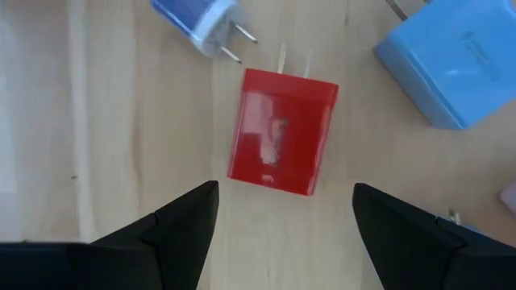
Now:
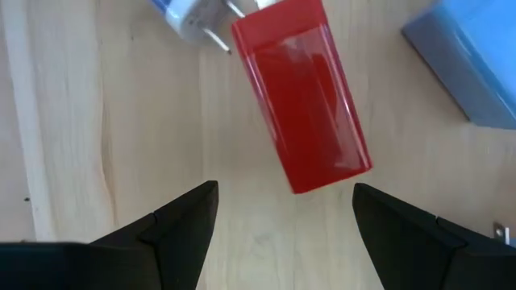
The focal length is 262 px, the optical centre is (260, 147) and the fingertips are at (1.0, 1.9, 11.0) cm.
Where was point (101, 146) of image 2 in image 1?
[132, 136]
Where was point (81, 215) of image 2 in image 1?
[114, 192]
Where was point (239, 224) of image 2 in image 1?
[239, 210]
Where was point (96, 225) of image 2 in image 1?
[125, 201]
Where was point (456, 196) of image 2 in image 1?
[419, 186]
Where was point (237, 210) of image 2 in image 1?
[238, 198]
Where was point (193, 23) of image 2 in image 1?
[211, 43]
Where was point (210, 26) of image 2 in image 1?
[224, 43]
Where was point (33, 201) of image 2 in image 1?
[77, 180]
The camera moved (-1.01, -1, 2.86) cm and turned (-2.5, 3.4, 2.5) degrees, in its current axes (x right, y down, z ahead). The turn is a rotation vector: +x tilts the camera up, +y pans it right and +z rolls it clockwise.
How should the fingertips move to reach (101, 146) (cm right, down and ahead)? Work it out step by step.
Same point in image 1: (132, 136)
Lens distortion: small
Without the rotation = (132, 136) rotated by (2.5, -3.4, -2.5) degrees = (111, 130)
Shift in y = 130 − 146 = -16 px
Pixels from centre = 130 − 147 = -17 px
Depth = (focal length × move down − pixels from centre × move ahead) ÷ shift = (262 × (-1) − (-17) × 2.86) ÷ (-16) = (-262 − (-48.62)) ÷ (-16) = -213.38 ÷ (-16) = 13.3 cm
Right of the camera = (x − centre x) × depth ÷ focal length = (101 − 260) × 13.3 ÷ 262 = -8.1 cm
Down from the camera = (y − centre y) × depth ÷ focal length = (146 − 147) × 13.3 ÷ 262 = -0.1 cm
From the fingertips = (right, down, depth) − fingertips = (-8.1, -0.1, 13.3) − (1.0, 1.9, 11.0) = (-9.1, -2.0, 2.3) cm
Would closing now pinch that exact spot? no
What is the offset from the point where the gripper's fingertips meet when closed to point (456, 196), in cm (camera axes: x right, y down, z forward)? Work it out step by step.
Same point in image 1: (419, 186)
Lens distortion: small
Without the rotation = (419, 186) rotated by (2.5, -3.4, -2.5) degrees = (399, 167)
Shift in x = 399 − 456 = -57 px
Pixels from centre = 399 − 260 = 139 px
Depth = (focal length × move right − pixels from centre × move ahead) ÷ shift = (262 × (-1.01) − 139 × 2.86) ÷ (-57) = (-264.62 − 397.54) ÷ (-57) = -662.16 ÷ (-57) = 11.6 cm
Right of the camera = (x − centre x) × depth ÷ focal length = (456 − 260) × 11.6 ÷ 262 = 8.7 cm
Down from the camera = (y − centre y) × depth ÷ focal length = (196 − 147) × 11.6 ÷ 262 = 2.2 cm
From the fingertips = (right, down, depth) − fingertips = (8.7, 2.2, 11.6) − (1.0, 1.9, 11.0) = (7.7, 0.3, 0.6) cm
Would closing now pinch that exact spot? no
